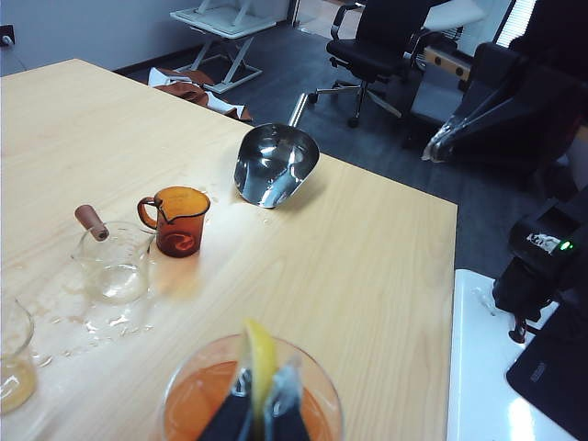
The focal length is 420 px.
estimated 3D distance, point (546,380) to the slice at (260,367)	46 centimeters
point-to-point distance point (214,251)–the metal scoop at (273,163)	22 centimeters
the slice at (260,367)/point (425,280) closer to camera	the slice at (260,367)
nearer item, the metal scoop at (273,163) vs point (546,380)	point (546,380)
